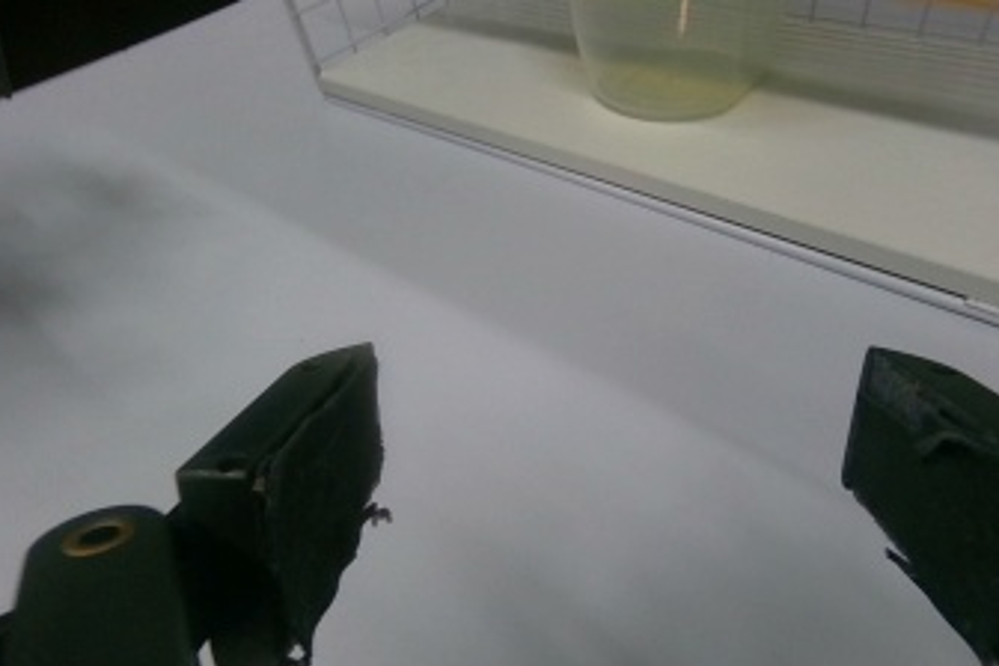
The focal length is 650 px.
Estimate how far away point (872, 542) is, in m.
0.16
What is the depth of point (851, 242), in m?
0.21
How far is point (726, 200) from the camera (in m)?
0.23
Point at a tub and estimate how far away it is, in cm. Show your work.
Location: (670, 60)
Endpoints: (584, 60), (759, 60)
Apparent size = 759 − 584 = 175 px
True size ≈ 7.2 cm
Depth = focal length × true size / apparent size = 650 × 7.2 / 175 = 26.7 cm
